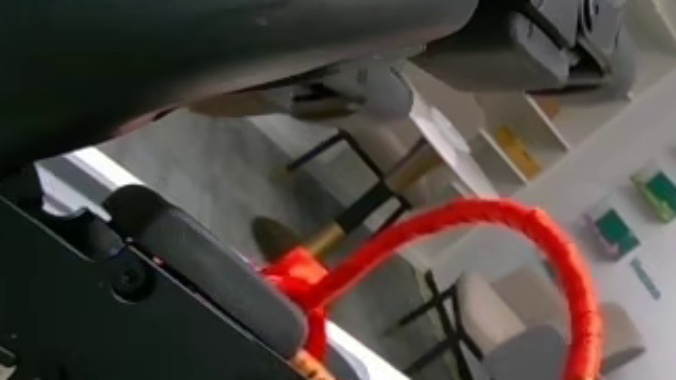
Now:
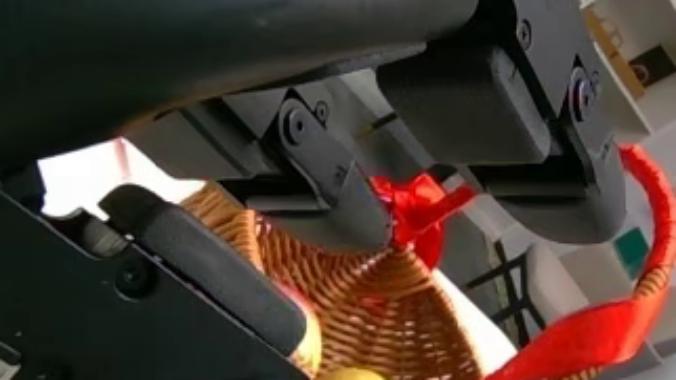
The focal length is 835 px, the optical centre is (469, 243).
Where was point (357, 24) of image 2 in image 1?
on the gripper
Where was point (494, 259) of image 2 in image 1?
[426, 292]
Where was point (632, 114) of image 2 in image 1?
[549, 133]
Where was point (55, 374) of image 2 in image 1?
on the gripper
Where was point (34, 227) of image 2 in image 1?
on the gripper
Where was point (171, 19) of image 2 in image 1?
on the gripper
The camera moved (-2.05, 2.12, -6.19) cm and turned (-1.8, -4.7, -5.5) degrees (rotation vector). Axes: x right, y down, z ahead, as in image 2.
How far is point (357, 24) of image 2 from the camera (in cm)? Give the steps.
Match in image 1: it moves with the camera, so can't triangulate
Depth by eye ~ 8.2 cm
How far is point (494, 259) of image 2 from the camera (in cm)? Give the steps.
Match in image 1: (426, 292)
Lens distortion: small
With the camera's turn undone = (426, 292) rotated by (1.8, 4.7, 5.5) degrees = (491, 265)
Parallax in y = 265 - 259 = 6 px, too small to triangulate
Depth by eye ~ 416.3 cm
